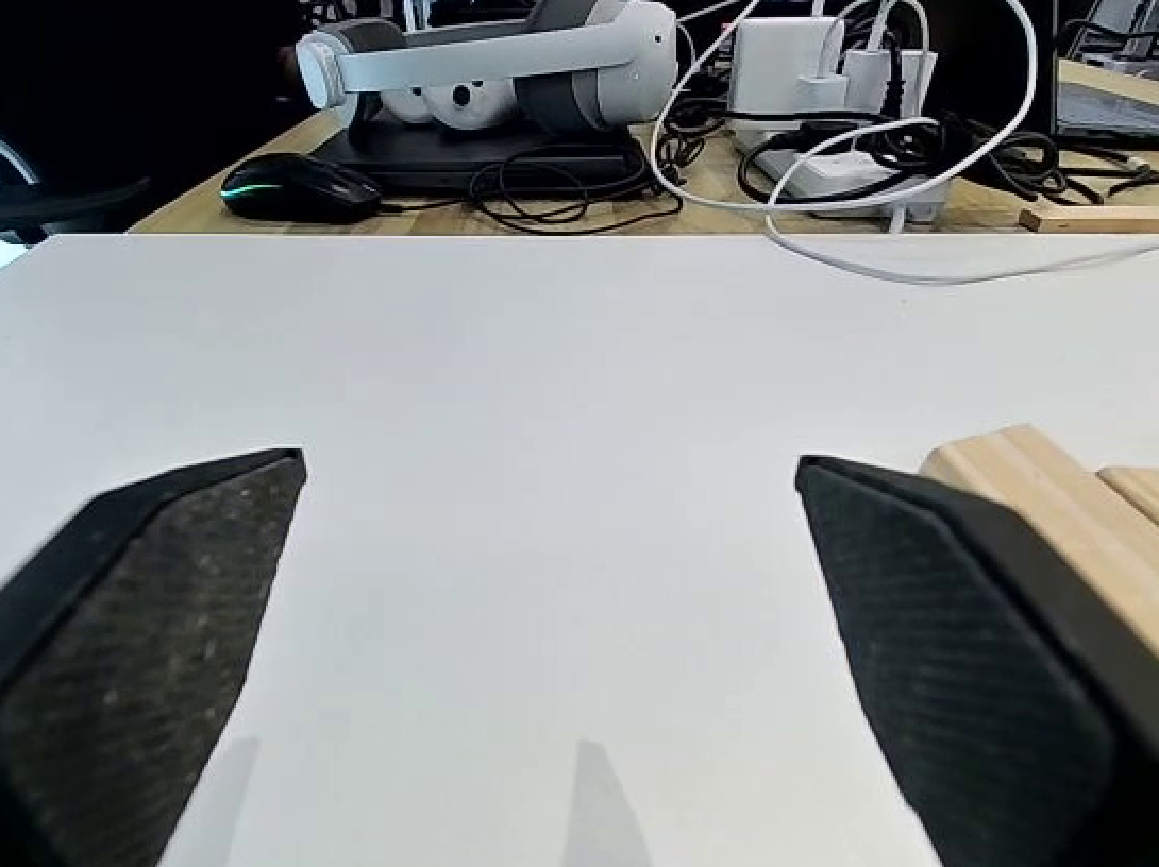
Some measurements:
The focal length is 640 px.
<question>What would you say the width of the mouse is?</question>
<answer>48 millimetres</answer>
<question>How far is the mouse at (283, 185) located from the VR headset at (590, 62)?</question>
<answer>241 millimetres</answer>
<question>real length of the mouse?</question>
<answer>117 millimetres</answer>
